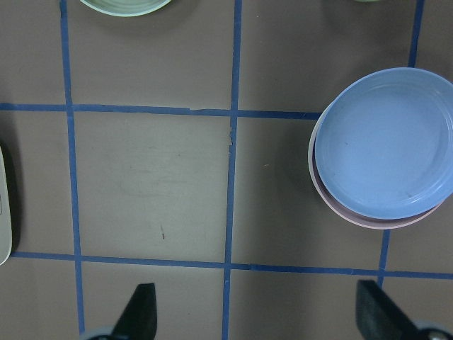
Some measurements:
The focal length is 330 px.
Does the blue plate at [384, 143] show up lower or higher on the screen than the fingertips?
Higher.

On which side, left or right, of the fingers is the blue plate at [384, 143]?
Right.

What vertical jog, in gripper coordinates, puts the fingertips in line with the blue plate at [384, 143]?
64 mm up.

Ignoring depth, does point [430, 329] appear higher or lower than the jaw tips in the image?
Lower.

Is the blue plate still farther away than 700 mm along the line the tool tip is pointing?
No.

